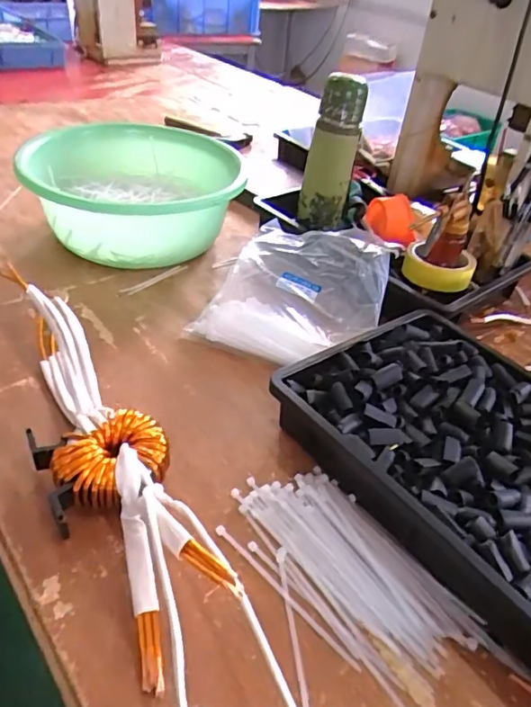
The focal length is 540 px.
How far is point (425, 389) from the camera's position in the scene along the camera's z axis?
1.759 feet

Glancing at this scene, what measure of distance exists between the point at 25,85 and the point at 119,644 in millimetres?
1558

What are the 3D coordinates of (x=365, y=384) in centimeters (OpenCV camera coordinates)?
(9.7, 3.0, 51.9)

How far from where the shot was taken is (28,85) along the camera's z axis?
4.892 feet

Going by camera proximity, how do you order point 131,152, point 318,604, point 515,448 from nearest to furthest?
1. point 318,604
2. point 515,448
3. point 131,152

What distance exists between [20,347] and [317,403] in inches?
13.29

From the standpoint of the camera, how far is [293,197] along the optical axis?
34.32 inches

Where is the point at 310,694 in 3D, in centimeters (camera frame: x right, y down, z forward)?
(3.0, 22.7, 35.8)

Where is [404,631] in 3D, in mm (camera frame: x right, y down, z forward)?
(103, 206, 398)

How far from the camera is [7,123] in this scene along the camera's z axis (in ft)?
3.698

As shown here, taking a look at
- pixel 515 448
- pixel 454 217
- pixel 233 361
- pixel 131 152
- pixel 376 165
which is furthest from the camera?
pixel 376 165

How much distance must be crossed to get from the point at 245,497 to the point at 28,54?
1.640 metres

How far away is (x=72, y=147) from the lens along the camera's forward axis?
824 millimetres

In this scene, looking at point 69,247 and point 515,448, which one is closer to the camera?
point 515,448

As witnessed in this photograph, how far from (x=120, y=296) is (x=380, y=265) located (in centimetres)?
33.3

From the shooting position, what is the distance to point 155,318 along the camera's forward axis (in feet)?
2.200

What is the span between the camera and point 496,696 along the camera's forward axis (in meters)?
0.370

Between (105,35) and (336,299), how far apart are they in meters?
1.516

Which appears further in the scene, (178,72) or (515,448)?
(178,72)

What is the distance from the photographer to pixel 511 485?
468 mm

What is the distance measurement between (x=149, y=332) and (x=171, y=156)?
1.216 feet

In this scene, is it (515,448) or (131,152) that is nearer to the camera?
(515,448)

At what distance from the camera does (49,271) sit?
742mm
